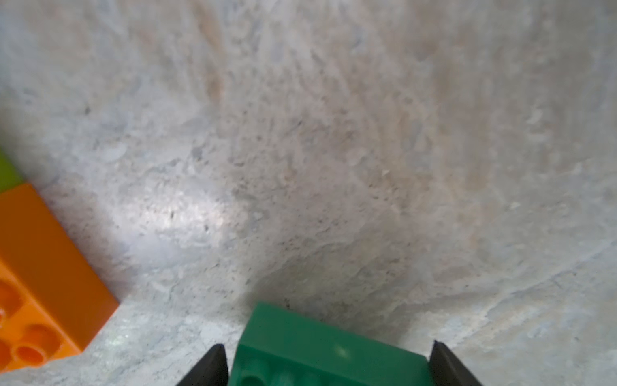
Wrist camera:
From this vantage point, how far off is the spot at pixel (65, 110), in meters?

roughly 0.079 meters

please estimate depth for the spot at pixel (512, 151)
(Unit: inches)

roughly 3.2 inches

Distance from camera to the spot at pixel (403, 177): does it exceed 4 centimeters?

yes

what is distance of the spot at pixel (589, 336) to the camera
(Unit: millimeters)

roughly 111 millimeters

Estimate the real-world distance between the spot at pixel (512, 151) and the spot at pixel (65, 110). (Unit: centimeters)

roughly 13.0 centimeters

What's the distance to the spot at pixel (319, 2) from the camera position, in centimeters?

roughly 6.8 centimeters

